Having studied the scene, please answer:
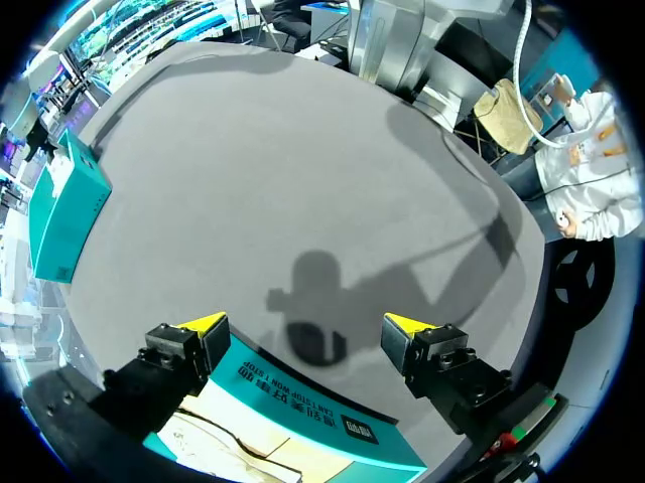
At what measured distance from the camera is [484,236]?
0.345m

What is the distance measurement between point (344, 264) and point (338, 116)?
29.9 centimetres

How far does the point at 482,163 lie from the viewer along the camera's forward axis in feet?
1.274

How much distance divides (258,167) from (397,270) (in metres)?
0.290

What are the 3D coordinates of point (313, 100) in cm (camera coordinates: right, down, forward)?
(-0.4, -30.7, 39.2)

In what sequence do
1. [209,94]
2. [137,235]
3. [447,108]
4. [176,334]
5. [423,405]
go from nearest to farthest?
1. [176,334]
2. [423,405]
3. [137,235]
4. [209,94]
5. [447,108]

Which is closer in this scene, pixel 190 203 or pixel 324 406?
pixel 324 406

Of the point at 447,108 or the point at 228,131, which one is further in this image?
the point at 447,108

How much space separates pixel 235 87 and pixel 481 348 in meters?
0.812

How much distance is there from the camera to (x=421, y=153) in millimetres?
376

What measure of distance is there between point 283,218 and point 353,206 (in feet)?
0.372

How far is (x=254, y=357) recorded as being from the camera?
0.256m

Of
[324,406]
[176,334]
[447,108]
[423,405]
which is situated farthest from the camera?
[447,108]

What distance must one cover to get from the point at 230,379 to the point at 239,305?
137 mm

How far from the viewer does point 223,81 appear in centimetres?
40.5

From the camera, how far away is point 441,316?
30.7 centimetres

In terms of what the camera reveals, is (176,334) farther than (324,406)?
No

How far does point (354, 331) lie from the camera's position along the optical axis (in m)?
0.297

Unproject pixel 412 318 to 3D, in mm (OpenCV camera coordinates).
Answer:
(157, 126, 305)

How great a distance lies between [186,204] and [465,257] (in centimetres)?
52.1

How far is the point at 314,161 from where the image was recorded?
35.6cm

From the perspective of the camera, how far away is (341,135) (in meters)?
0.372

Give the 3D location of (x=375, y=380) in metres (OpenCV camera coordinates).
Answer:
(0.096, 0.225, 0.279)
